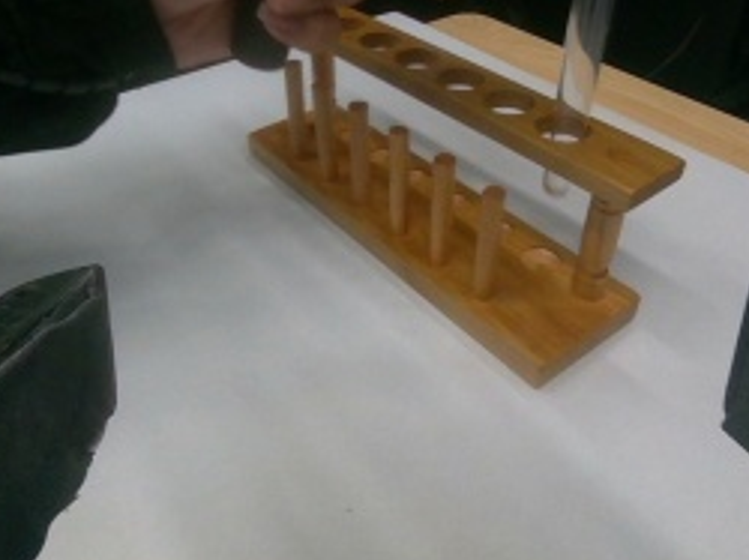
[INFO] the wooden test tube rack at (528,294) est. width: 4.1 in
[INFO] estimated depth of the wooden test tube rack at (528,294): 11.6 in
